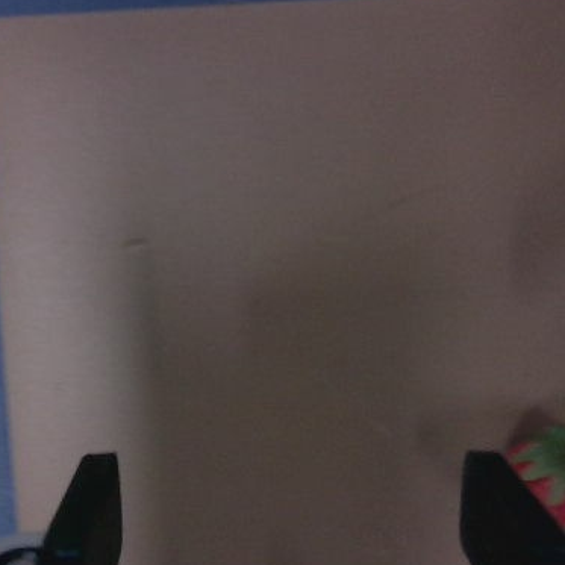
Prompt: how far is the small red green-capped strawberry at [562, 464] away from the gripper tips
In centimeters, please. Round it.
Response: 9 cm away.

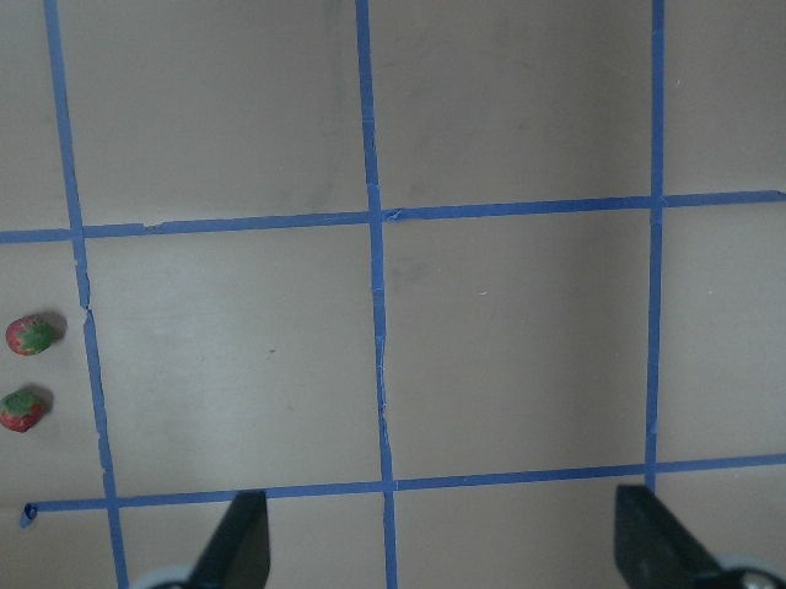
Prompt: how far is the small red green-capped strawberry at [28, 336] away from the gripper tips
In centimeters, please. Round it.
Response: 42 cm away.

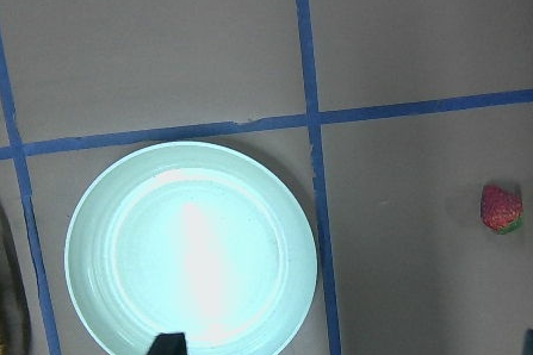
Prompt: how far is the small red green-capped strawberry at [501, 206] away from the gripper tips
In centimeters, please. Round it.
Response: 31 cm away.

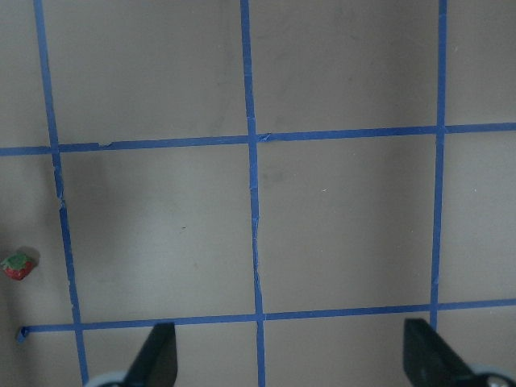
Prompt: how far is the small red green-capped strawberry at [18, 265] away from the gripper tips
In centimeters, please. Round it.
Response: 44 cm away.

